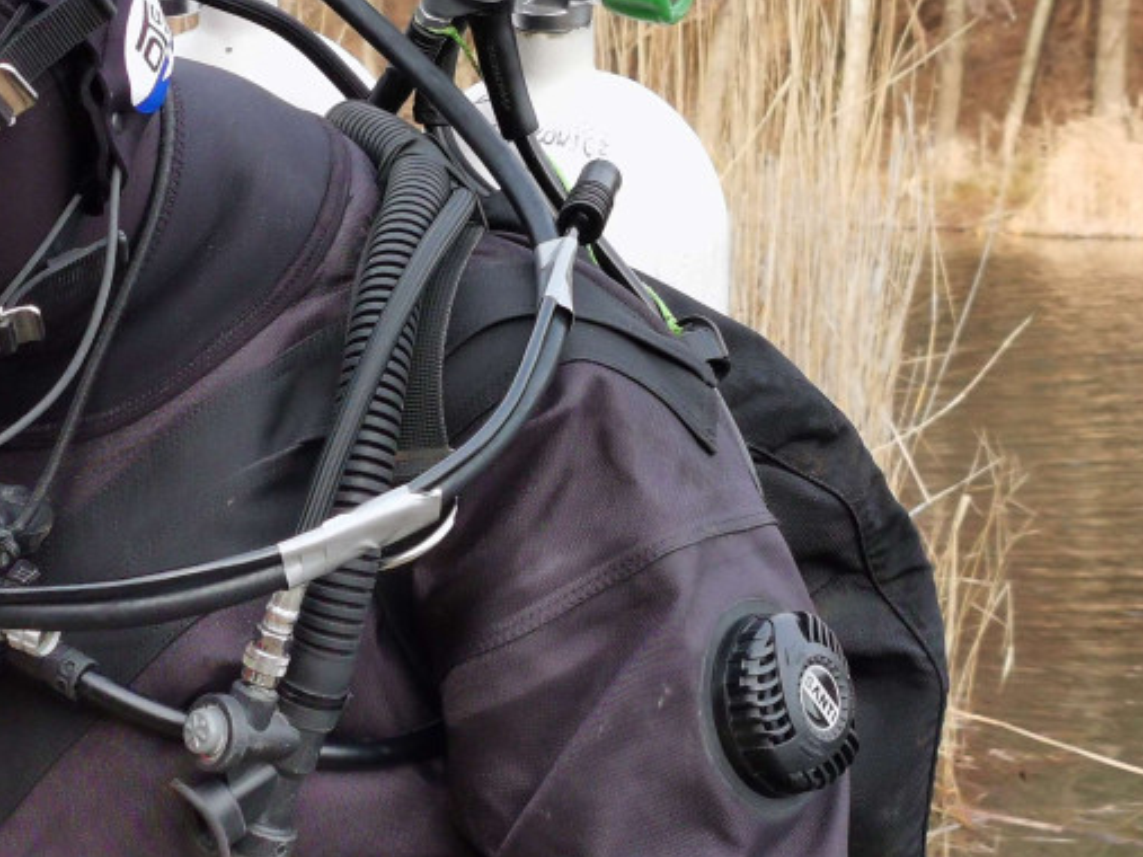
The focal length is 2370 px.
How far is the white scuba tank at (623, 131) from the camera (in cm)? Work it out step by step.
Endpoints: (522, 33), (727, 310)
Physical size ≈ 37.3 cm
Apparent size = √((727 − 522)² + (310 − 33)²) = 345 px
Depth = focal length × physical size / apparent size = 2370 × 37.3 / 345 = 256.2 cm
